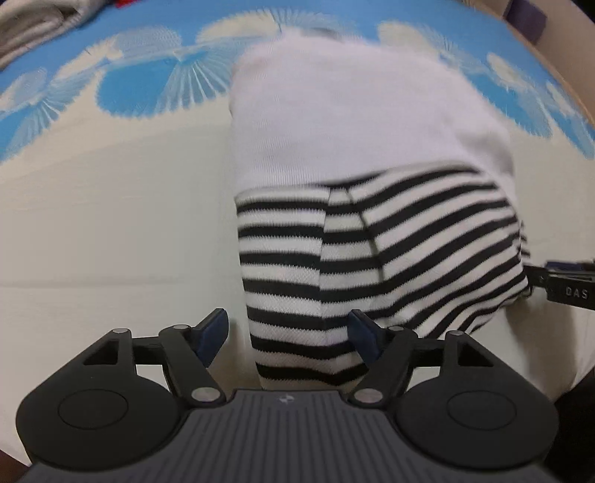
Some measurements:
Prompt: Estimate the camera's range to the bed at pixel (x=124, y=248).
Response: Approximately 19.9 cm.

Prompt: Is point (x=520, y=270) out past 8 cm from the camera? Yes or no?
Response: Yes.

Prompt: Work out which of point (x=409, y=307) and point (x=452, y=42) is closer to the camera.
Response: I'd say point (x=409, y=307).

